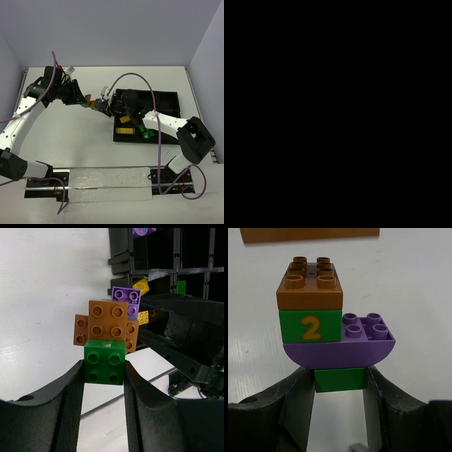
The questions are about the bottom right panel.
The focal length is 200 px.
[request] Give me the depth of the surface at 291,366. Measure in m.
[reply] about 0.299 meters
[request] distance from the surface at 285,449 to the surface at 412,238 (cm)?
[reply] about 48.1 centimeters
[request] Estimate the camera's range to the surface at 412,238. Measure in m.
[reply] about 0.434 meters
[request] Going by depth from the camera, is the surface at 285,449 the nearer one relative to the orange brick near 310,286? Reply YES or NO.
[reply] YES
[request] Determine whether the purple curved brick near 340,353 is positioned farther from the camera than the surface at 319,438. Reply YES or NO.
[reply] NO
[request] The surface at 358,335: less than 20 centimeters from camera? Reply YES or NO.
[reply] YES
